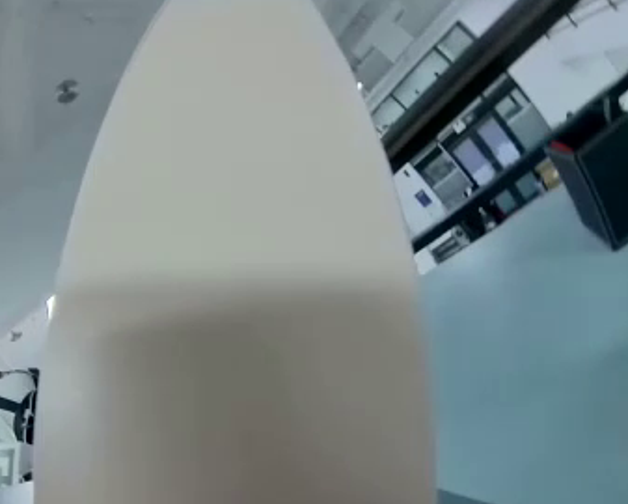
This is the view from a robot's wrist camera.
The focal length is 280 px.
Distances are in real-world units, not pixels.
As the crow flies, the spot at 86,124 to the spot at 133,443 is 342 cm.
The distance between the lens and the spot at 207,344 is 5 cm.
Of the spot at 133,443 and the spot at 442,301, the more remote from the camera is the spot at 442,301.
The camera is separated from the spot at 75,350 by 4 cm.
The distance separating the spot at 146,344 and the spot at 30,239 is roughly 288 cm.
The depth of the spot at 30,239 is 170 cm.
The distance from the spot at 75,350 to the spot at 442,301 is 52 cm.
